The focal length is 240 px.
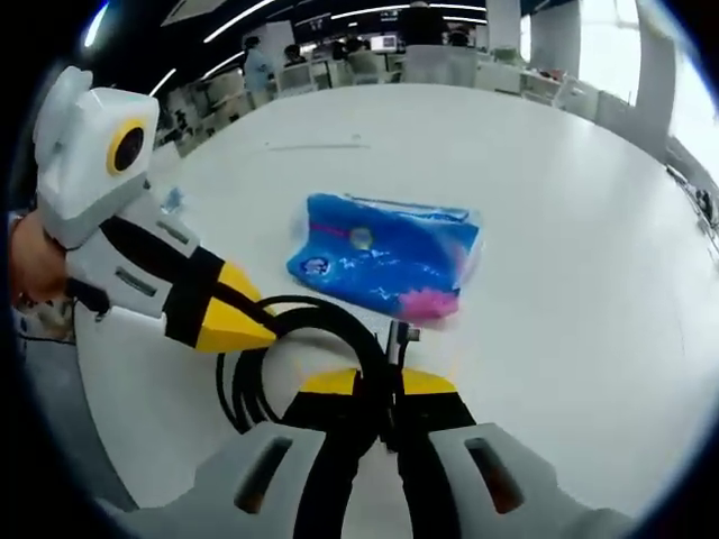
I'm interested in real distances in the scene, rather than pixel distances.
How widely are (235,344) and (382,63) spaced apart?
302.4 cm

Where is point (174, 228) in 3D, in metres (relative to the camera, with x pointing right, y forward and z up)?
(-0.124, 0.110, 0.021)

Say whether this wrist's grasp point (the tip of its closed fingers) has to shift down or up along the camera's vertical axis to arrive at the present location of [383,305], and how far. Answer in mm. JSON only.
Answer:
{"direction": "up", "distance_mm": 26}

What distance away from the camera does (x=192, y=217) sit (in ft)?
0.933

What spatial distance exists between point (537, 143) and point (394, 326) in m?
0.413

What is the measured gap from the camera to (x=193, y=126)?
306.8cm

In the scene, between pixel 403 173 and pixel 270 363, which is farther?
pixel 403 173

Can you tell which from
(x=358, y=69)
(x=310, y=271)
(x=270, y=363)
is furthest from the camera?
(x=358, y=69)

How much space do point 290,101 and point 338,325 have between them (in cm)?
94.1

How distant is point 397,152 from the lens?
0.298 meters

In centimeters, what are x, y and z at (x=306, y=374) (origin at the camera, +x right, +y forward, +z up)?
(-4.2, 13.5, -7.2)

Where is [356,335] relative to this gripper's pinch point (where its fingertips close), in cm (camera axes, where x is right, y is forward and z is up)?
(-2.0, 0.5, 1.3)

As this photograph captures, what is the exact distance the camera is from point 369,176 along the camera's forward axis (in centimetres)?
26.5

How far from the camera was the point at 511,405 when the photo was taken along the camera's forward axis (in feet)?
0.342

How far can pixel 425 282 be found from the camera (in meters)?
0.155

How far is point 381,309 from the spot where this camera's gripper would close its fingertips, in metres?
0.036

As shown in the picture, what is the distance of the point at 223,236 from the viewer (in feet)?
0.777

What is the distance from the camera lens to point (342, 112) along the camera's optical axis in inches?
18.50

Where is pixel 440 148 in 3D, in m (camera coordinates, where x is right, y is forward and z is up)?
(0.095, 0.295, 0.157)

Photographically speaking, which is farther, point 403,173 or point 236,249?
point 403,173

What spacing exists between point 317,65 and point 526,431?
12.599 ft

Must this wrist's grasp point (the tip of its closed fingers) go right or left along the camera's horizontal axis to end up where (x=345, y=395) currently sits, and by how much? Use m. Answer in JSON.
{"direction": "left", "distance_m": 0.021}

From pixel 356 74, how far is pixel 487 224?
2894mm

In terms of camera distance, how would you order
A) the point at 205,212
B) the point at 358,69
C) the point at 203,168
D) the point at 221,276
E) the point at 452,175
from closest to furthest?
the point at 221,276
the point at 452,175
the point at 205,212
the point at 203,168
the point at 358,69

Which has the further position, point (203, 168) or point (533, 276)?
point (203, 168)

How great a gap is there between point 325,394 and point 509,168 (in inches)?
12.23

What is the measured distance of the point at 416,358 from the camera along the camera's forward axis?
0.135 m
